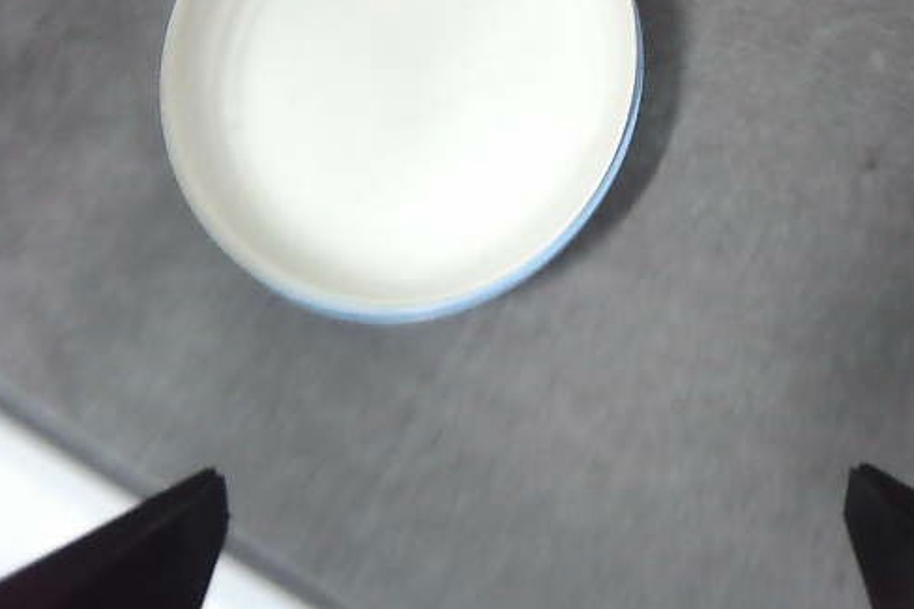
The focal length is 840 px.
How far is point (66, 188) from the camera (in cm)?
41.6
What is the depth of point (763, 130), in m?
0.34
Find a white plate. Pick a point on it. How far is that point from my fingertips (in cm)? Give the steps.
Where the fingertips would meet: pixel (542, 494), depth ≈ 12.3 cm
White plate: pixel (401, 51), depth ≈ 37.0 cm
Forward = object depth - fingertip depth = 37.0 - 12.3 = 24.7 cm
Right of the fingertips ≈ -6.0 cm
Down from the fingertips ≈ -13.5 cm
Distance = √(forward² + right² + down²) = √(24.7² + (-6.0)² + (-13.5)²) = 28.8 cm
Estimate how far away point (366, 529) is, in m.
0.35
